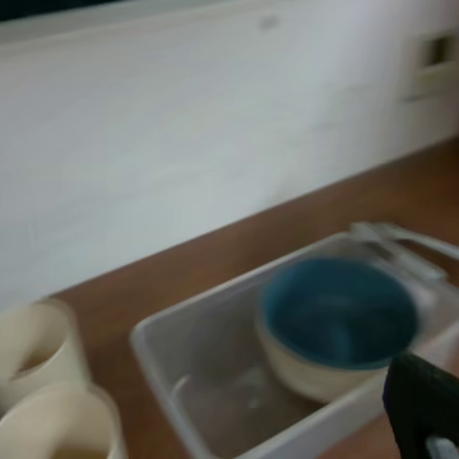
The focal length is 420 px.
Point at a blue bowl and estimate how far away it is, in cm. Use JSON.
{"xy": [338, 307], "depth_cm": 51.8}
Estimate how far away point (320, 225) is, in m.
0.731
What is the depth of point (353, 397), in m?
0.354
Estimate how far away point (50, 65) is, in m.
0.528
